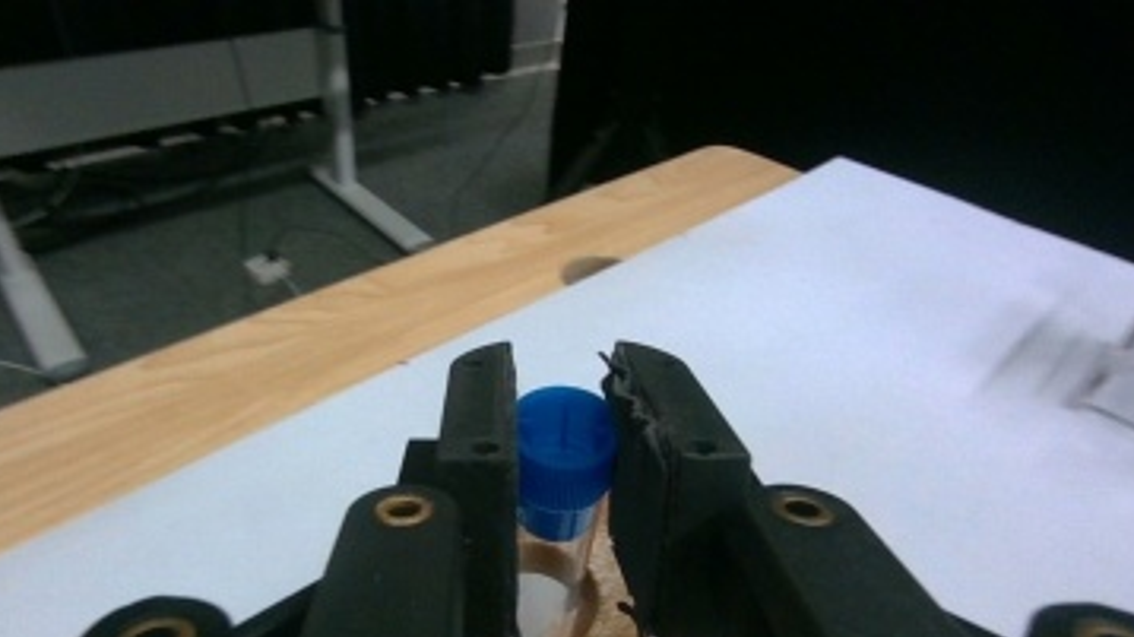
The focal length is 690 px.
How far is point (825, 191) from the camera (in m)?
0.468
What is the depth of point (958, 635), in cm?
5.3
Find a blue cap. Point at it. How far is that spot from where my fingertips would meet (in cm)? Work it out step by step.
Where the fingertips would meet: pixel (556, 427), depth ≈ 11.4 cm
Blue cap: pixel (565, 426), depth ≈ 9.6 cm
Ahead = object depth - fingertip depth = 9.6 - 11.4 = -1.8 cm
Right of the fingertips ≈ 0.0 cm
Down from the fingertips ≈ -0.1 cm
Distance = √(ahead² + right² + down²) = √((-1.8)² + 0.0² + (-0.1)²) = 1.8 cm
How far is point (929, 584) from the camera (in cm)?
22.8
